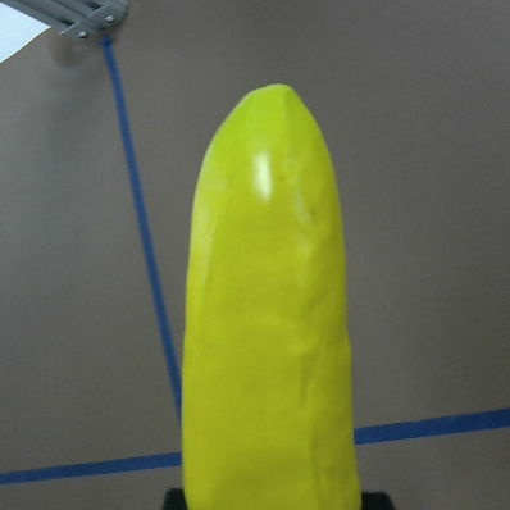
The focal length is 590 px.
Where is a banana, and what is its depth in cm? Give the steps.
Pixel: (267, 353)
Edge pixels: (187, 301), (345, 296)
Apparent size = √((345 − 187)² + (301 − 296)²) = 158 px
Actual size ≈ 3.7 cm
Distance = focal length × actual size ÷ apparent size = 590 × 3.7 ÷ 158 = 13.8 cm
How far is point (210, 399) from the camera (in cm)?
13.1
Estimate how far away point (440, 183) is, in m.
0.373
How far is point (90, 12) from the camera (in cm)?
50.5
